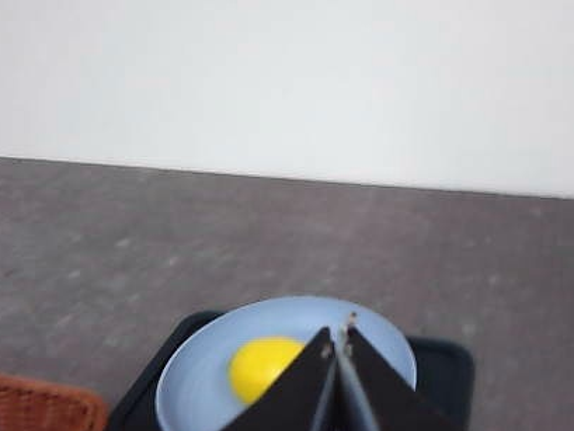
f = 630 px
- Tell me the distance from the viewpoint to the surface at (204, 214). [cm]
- That's 80.3 centimeters.
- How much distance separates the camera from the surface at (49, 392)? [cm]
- That's 45.8 centimeters.
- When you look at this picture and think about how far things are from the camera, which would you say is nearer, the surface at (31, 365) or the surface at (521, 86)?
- Going with the surface at (31, 365).
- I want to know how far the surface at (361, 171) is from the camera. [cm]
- Estimated at 84.0 centimeters.
